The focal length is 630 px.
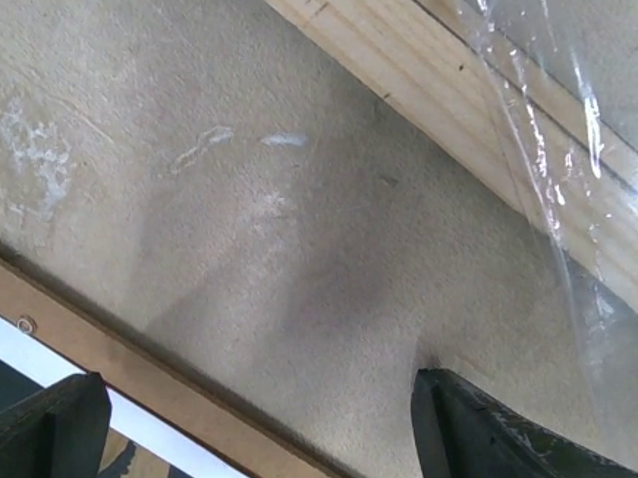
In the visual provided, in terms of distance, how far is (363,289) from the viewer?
0.144 m

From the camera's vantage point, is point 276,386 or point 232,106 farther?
point 276,386

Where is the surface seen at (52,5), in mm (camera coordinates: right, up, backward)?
(-55, 48, -130)

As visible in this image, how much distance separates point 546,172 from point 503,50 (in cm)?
2.5

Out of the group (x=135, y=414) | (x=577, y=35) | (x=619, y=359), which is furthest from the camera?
(x=135, y=414)

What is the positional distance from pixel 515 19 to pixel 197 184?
72 millimetres

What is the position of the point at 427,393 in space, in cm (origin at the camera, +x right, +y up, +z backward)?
(2.4, -3.5, -14.2)

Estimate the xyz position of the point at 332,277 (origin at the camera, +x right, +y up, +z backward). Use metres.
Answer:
(0.003, -0.009, -0.144)

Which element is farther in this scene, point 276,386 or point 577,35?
point 276,386

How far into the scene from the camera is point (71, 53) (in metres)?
0.133

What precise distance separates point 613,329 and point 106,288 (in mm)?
118

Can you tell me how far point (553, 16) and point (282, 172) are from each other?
0.195ft

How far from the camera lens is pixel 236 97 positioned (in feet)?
0.431

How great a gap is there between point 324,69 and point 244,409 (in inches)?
3.47

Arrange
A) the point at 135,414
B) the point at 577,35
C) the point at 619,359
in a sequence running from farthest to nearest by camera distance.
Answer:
the point at 135,414
the point at 619,359
the point at 577,35

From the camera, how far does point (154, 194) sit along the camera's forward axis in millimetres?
142

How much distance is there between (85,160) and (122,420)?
0.235 ft

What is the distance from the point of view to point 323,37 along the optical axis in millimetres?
124

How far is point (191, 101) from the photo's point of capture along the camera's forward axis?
0.133 m

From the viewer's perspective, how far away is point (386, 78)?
12.6 centimetres

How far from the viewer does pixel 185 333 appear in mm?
156

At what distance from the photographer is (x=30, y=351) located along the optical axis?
0.161 m
